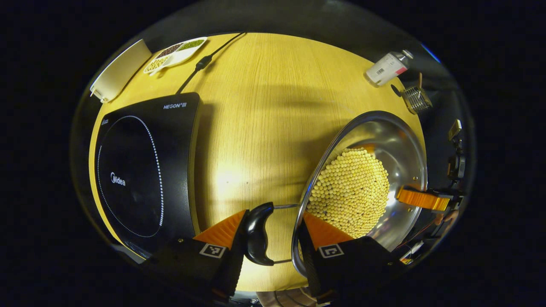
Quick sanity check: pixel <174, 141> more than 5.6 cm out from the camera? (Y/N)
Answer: Y
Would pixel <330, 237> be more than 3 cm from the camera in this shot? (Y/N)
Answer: Y
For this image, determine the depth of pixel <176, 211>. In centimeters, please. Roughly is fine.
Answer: 10
